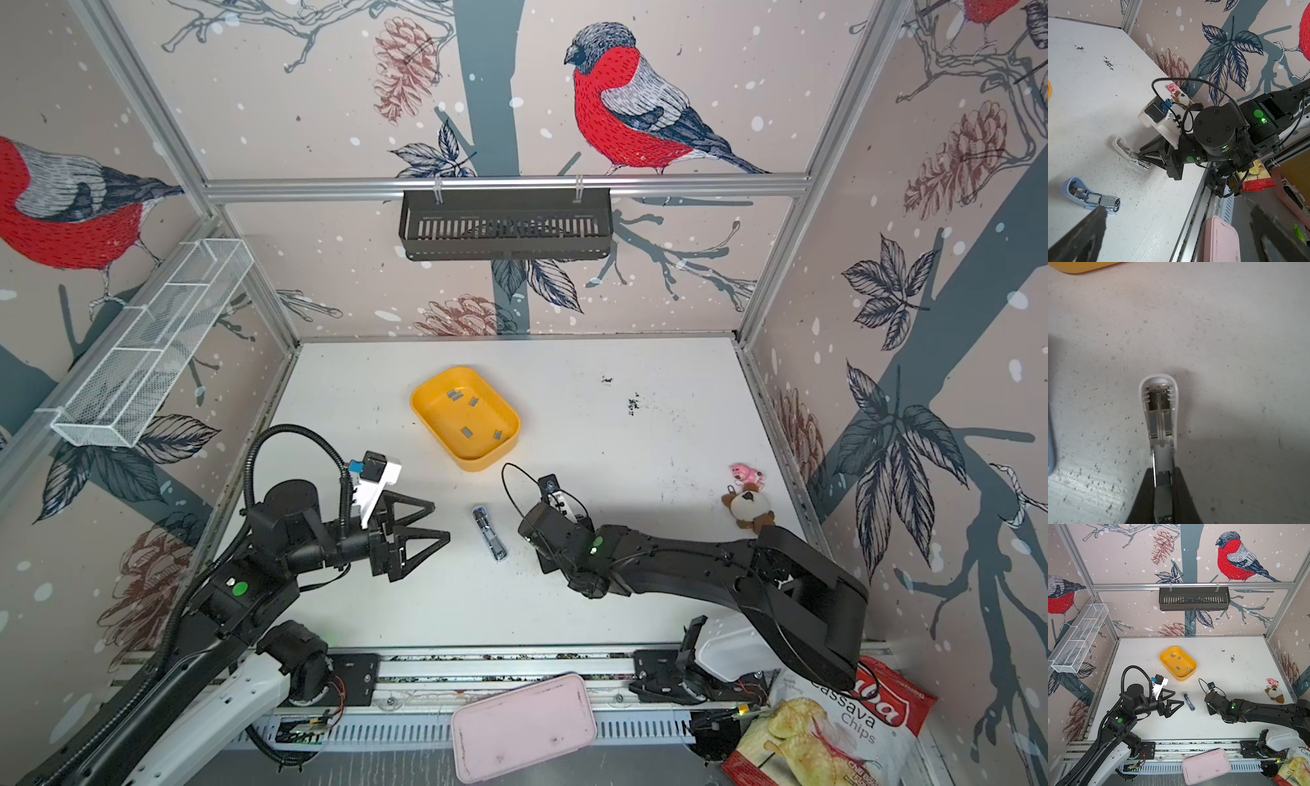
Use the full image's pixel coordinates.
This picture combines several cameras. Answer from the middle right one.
Input: Estimate the distance from the camera to the surface at (1262, 496).
Output: 13.3 centimetres.
Input: What's the z-distance of the surface at (1272, 300) from the camera?
Output: 17.4 centimetres.
Input: In this picture, how far from the camera is the surface at (1209, 462)?
Output: 13.2 centimetres.
Input: What's the camera depth reading for the surface at (1228, 398)?
Output: 14.5 centimetres.
